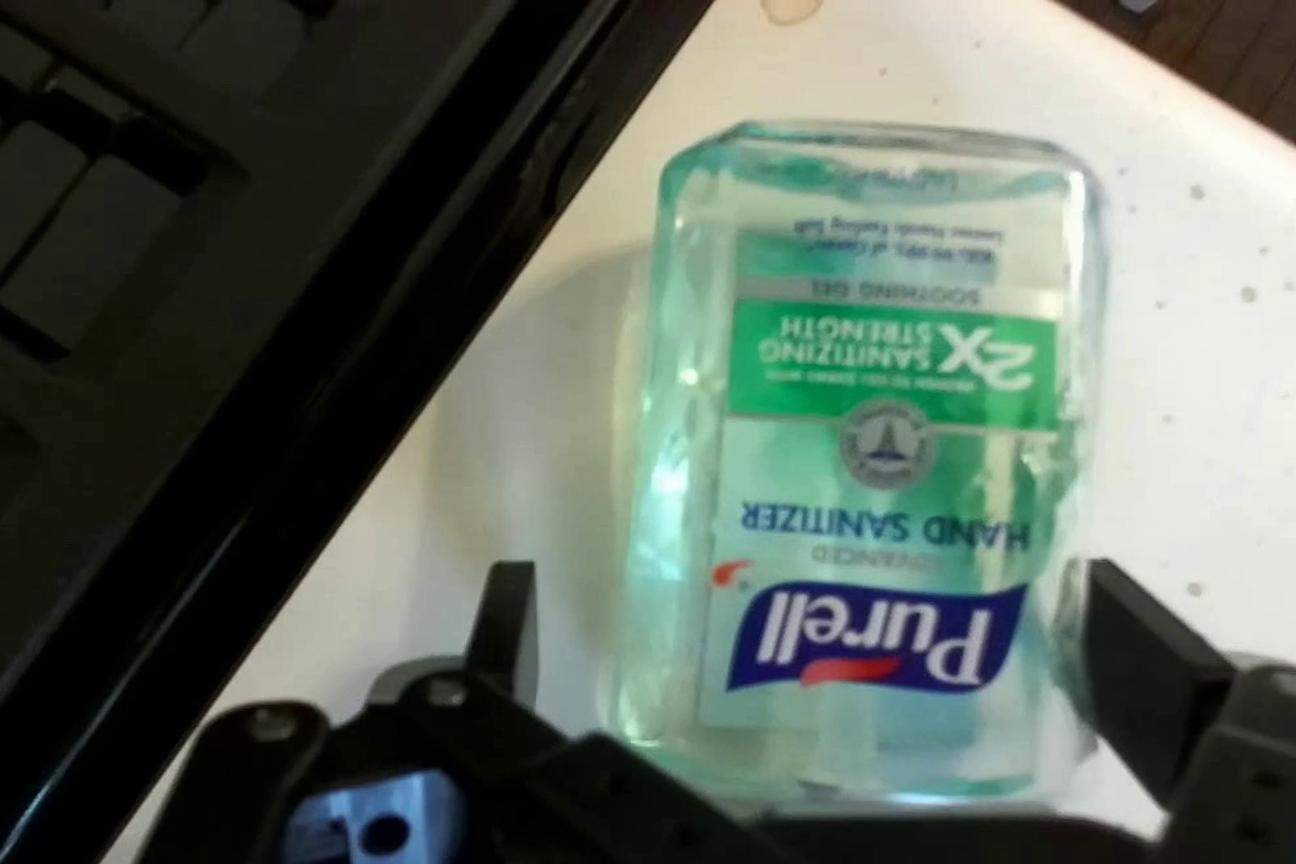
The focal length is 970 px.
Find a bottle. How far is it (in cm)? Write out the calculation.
Location: (852, 584)
Opposite edges: (639, 457), (1086, 472)
Size in pixels = sqrt((1086 - 639)^2 + (472 - 457)^2) = 447 px
Real size ≈ 6.6 cm
Depth = focal length * real size / size in pixels = 970 * 6.6 / 447 = 14.3 cm
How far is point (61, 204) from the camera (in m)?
0.184
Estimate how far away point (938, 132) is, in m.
0.193
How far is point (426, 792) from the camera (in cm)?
11.2
